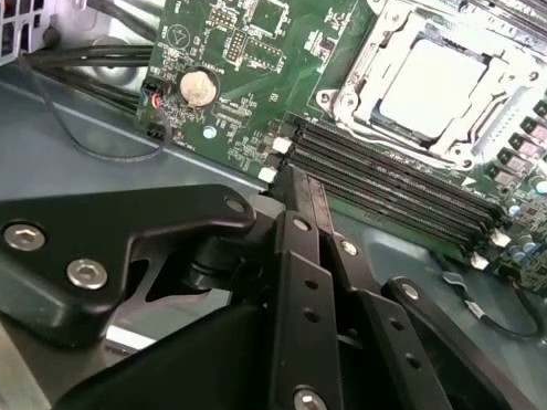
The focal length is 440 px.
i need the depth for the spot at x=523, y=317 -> About 27.5 cm.
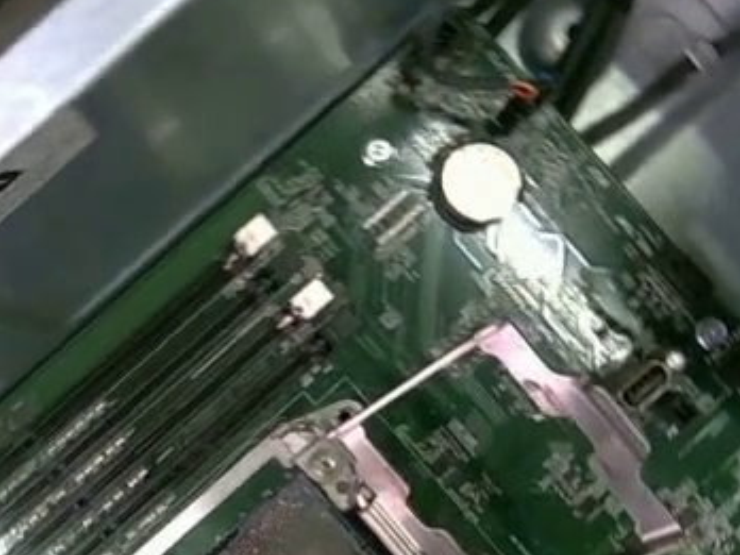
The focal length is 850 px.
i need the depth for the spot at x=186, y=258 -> About 21.6 cm.
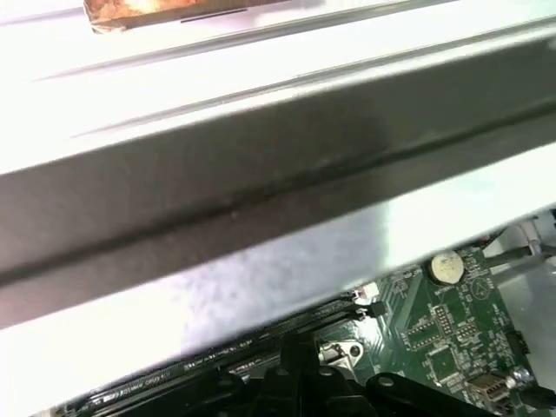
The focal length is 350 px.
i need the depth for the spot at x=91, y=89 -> About 20.0 cm.
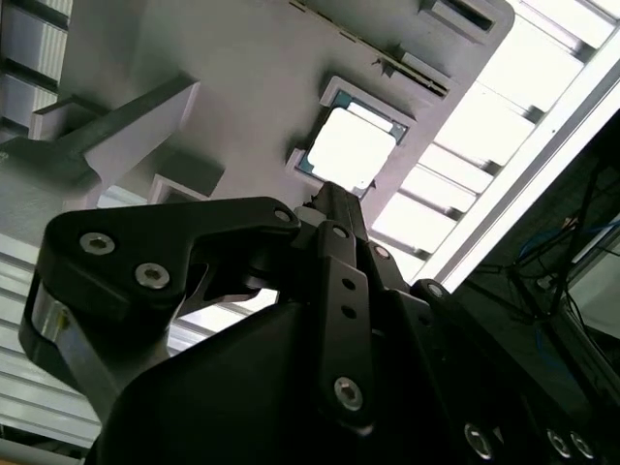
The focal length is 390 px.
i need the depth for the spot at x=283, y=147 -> About 24.6 cm.
